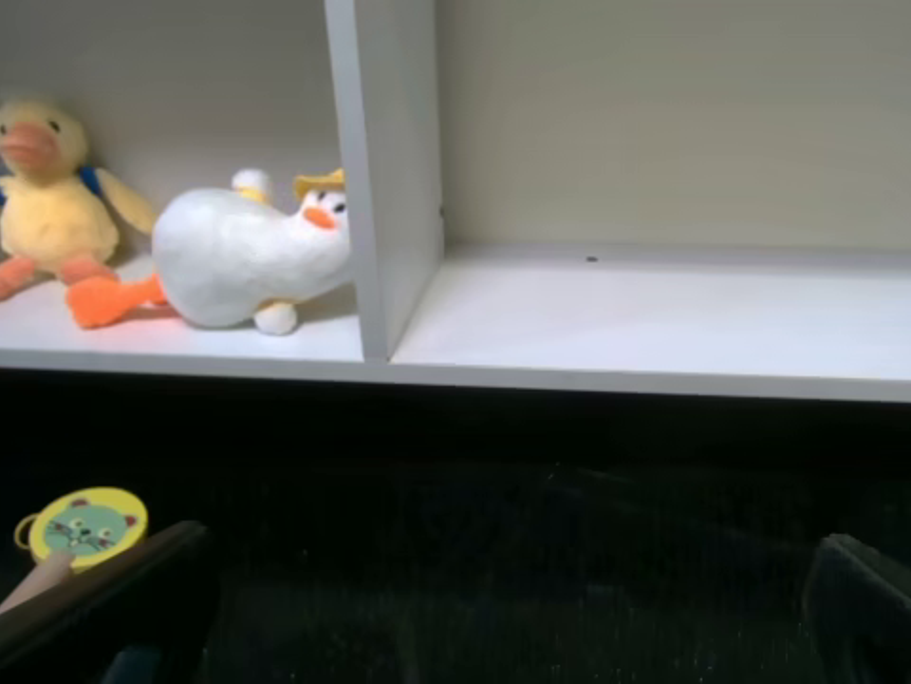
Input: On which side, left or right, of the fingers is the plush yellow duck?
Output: Left
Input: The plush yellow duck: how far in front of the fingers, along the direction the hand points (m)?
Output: 0.31 meters
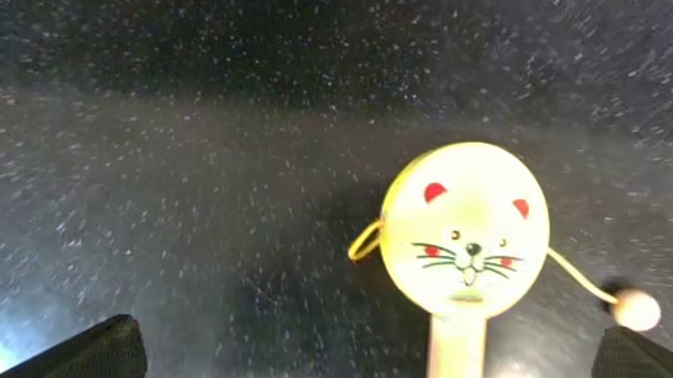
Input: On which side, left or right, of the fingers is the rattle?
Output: Right
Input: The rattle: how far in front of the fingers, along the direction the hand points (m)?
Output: 0.03 meters
